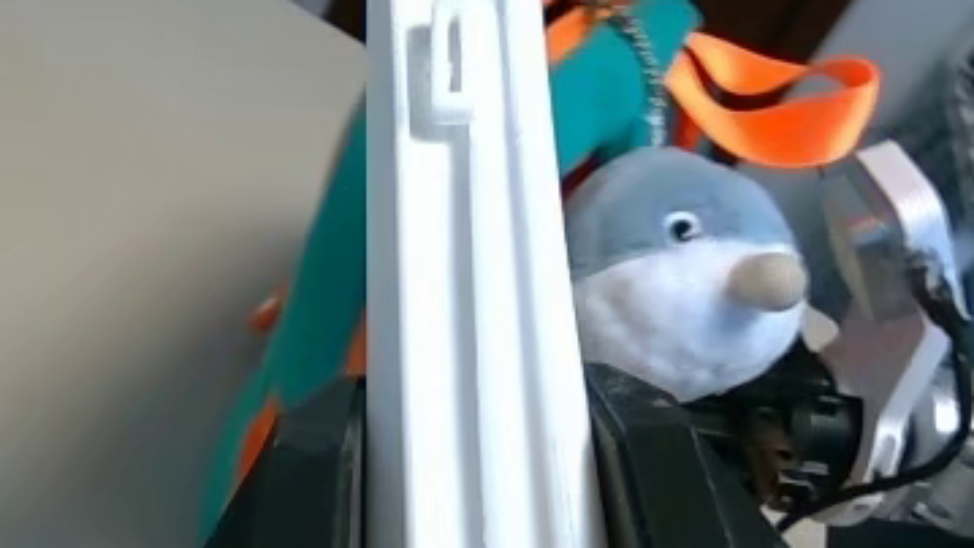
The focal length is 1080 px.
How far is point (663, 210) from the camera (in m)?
0.287
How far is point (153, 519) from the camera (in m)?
0.404
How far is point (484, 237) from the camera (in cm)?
11.9
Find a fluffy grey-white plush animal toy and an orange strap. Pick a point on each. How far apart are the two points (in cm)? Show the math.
Fluffy grey-white plush animal toy: at (690, 275), depth ≈ 28.0 cm
Orange strap: at (809, 131), depth ≈ 31.6 cm
Difference across the image ≈ 6.4 cm
Depth difference = 31.6 - 28.0 = 3.6 cm
Straight-line distance = √(difference across the image² + depth difference²) = √(6.4² + 3.6²) = 7.3 cm
